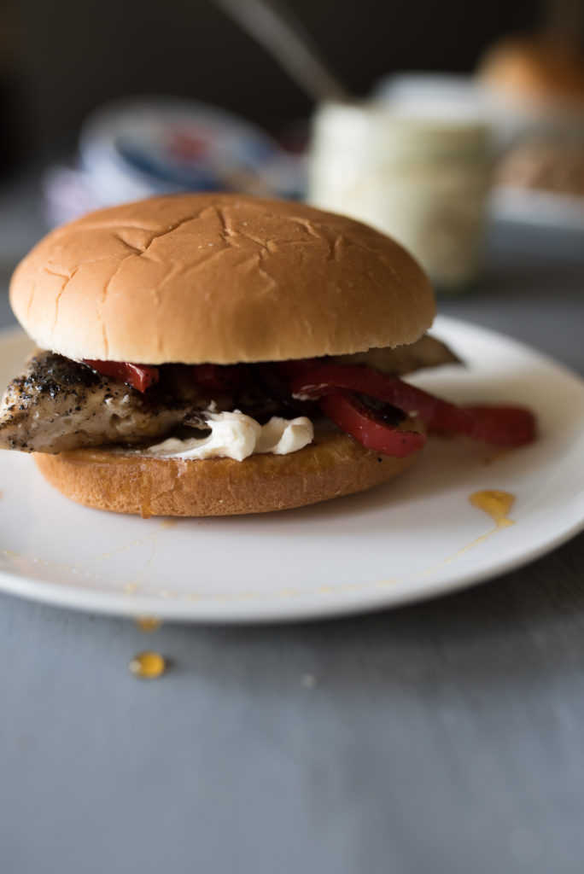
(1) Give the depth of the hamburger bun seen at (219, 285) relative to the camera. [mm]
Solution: 291 millimeters
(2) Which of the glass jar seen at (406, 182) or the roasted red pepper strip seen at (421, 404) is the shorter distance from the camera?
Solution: the roasted red pepper strip
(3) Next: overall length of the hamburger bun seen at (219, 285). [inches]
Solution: 3.9 inches
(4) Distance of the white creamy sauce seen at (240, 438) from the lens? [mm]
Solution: 296 millimeters
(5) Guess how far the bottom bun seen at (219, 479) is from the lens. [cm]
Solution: 29.7 centimeters
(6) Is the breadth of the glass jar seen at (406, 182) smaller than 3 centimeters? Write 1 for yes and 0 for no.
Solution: 0
